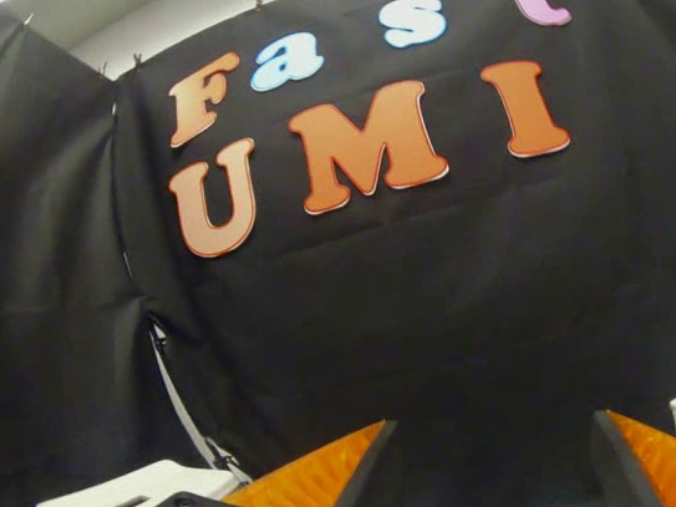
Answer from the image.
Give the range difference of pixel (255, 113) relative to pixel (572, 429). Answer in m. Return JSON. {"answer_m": 0.352}
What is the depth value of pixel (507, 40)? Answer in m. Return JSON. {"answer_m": 0.977}
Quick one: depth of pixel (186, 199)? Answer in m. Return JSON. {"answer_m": 1.257}
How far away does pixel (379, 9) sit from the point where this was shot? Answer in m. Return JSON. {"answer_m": 1.137}
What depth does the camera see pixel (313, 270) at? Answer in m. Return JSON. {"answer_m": 1.080}
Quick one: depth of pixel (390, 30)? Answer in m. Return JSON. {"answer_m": 1.104}
